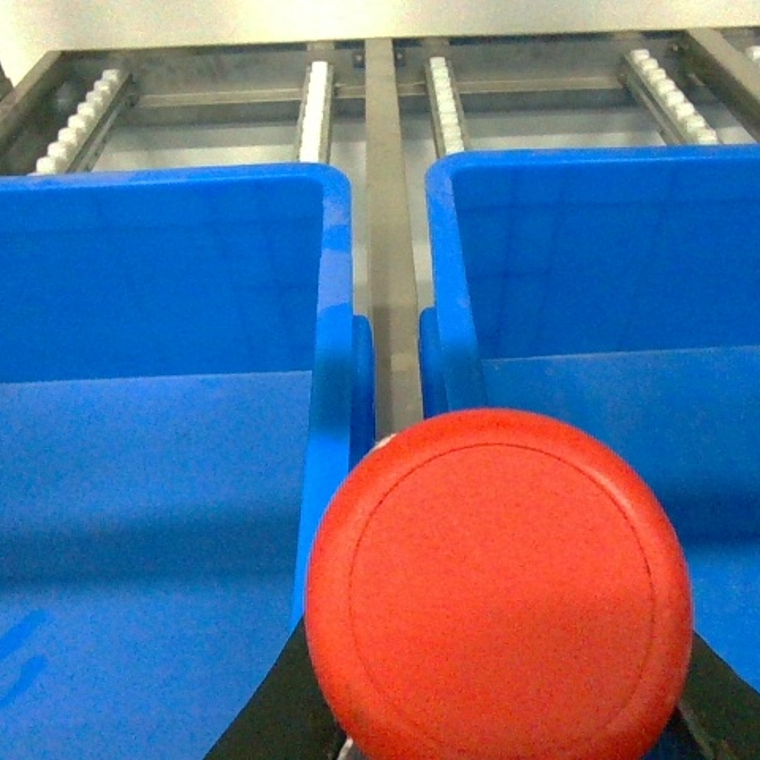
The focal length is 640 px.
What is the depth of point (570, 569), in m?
0.063
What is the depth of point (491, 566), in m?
0.063
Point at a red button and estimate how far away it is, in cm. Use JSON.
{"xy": [497, 585], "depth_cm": 6.2}
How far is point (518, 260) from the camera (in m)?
0.398
